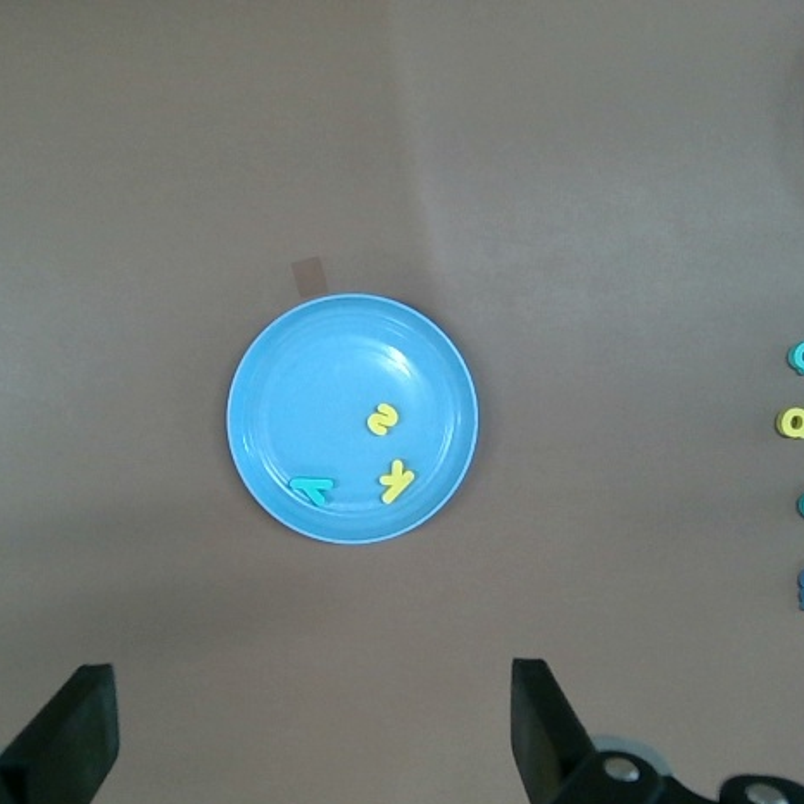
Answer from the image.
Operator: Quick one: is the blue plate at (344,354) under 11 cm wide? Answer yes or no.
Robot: No
